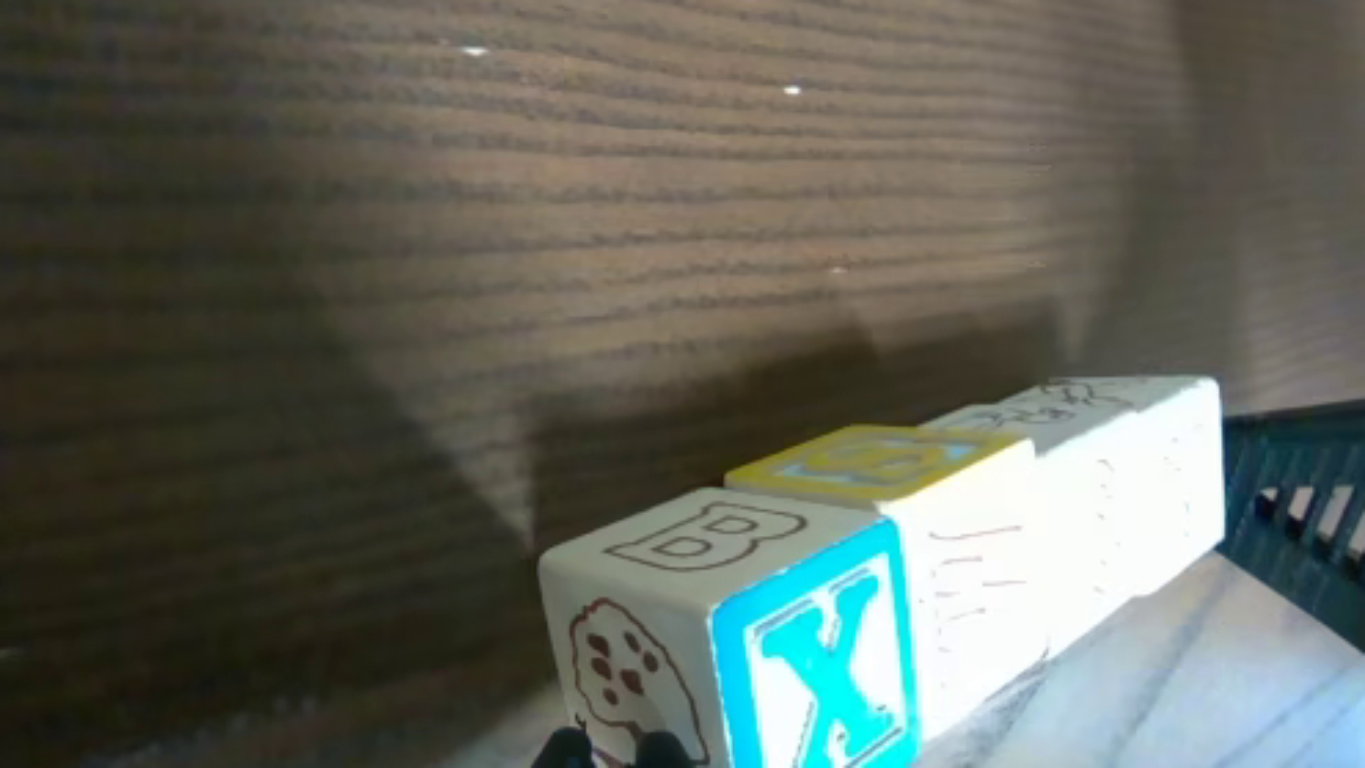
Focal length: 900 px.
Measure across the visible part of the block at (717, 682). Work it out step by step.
Actual span ≈ 4.0 cm
Edge pixels: (571, 715), (907, 640)
Span in pixels = √((907 − 571)² + (715 − 640)²) = 344 px
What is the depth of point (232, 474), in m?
0.09
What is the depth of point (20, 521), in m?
0.07
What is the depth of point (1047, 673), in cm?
18.5
